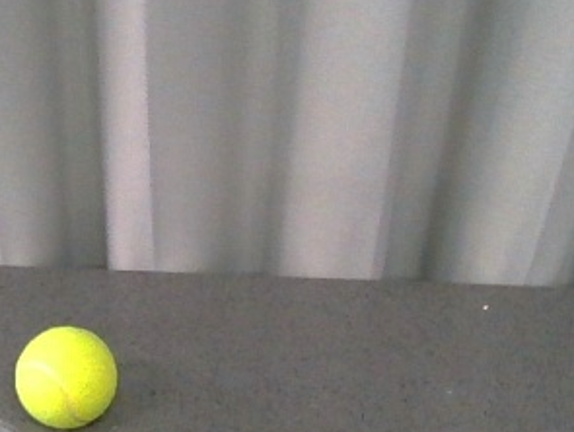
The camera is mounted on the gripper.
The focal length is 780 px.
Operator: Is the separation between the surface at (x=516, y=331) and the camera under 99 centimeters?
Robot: Yes
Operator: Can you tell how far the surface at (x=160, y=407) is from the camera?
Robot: 53.5 centimeters
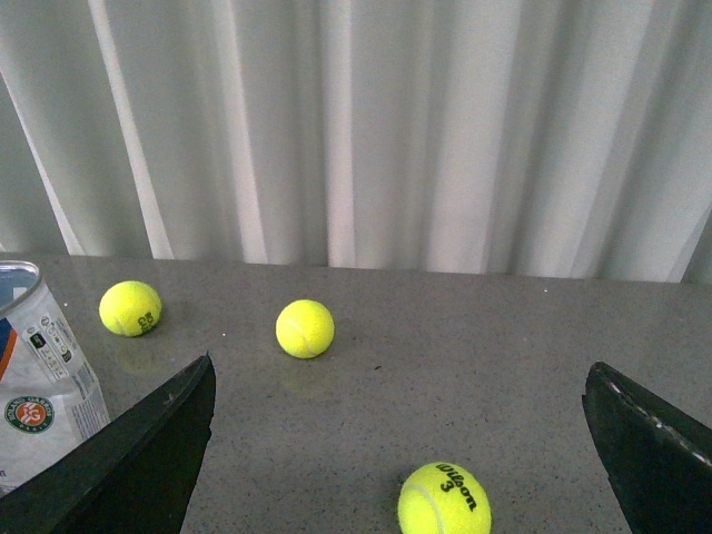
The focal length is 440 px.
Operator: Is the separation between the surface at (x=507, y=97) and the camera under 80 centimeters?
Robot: Yes
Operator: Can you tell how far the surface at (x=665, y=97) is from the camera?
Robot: 58.3 centimeters
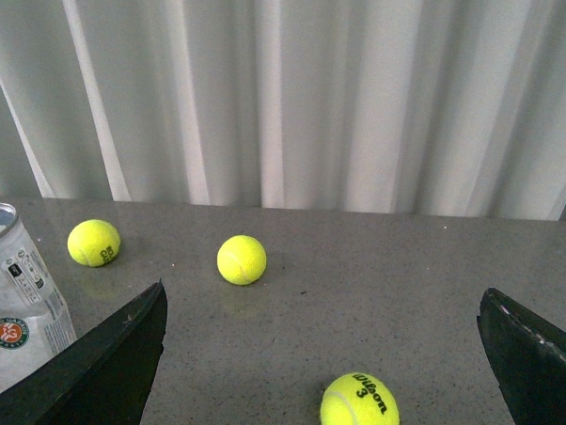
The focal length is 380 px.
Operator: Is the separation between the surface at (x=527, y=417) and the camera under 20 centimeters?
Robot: Yes
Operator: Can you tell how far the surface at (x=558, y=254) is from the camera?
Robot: 59.6 centimeters
